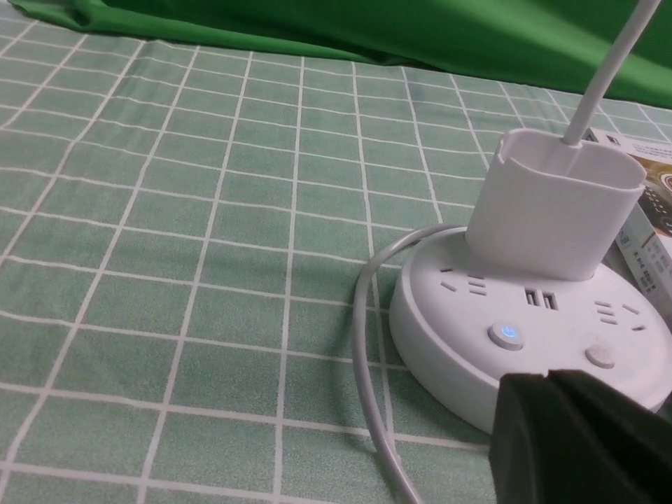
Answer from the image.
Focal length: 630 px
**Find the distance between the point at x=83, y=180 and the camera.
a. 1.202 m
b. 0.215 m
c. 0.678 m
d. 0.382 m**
d. 0.382 m

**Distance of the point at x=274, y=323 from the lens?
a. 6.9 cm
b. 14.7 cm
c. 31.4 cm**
c. 31.4 cm

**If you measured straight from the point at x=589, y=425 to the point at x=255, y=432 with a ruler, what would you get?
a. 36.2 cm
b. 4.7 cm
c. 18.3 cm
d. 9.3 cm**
c. 18.3 cm

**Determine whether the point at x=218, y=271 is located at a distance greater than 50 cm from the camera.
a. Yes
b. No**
b. No

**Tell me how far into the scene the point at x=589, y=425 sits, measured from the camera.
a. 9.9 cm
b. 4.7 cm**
a. 9.9 cm

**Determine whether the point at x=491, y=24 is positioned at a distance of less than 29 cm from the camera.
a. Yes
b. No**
b. No

